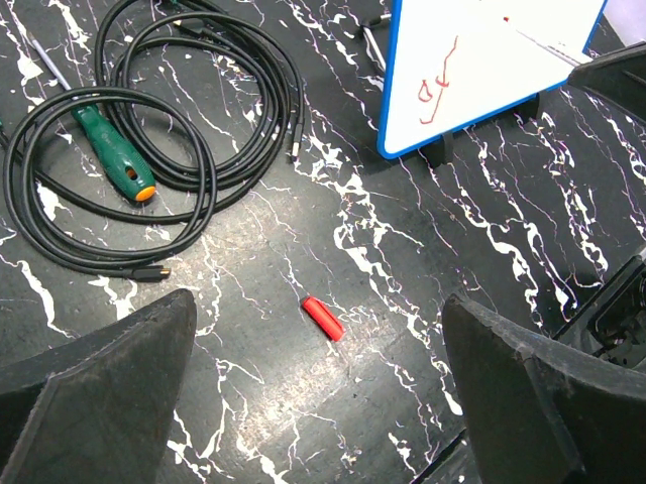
What is the depth value of the green screwdriver seen at (110, 151), in cm? -> 31.9 cm
Distance, the green screwdriver seen at (110, 151) to the red cap seen at (323, 318), in cm? -> 20.6 cm
What's the camera's distance to the red cap seen at (323, 318), in cm? -> 35.8 cm
Which is the far one, the surface at (347, 349) or the surface at (490, 362)? -> the surface at (347, 349)
Which one is more in the foreground, the surface at (130, 92) or the surface at (345, 71)? -> the surface at (130, 92)
What's the distance from my viewpoint to the surface at (139, 406), in cm? -> 10.5 cm
Depth estimate for the surface at (20, 155), please. Give it in cm. -> 31.5 cm
What is the depth value of the surface at (256, 49), in cm? -> 39.7 cm
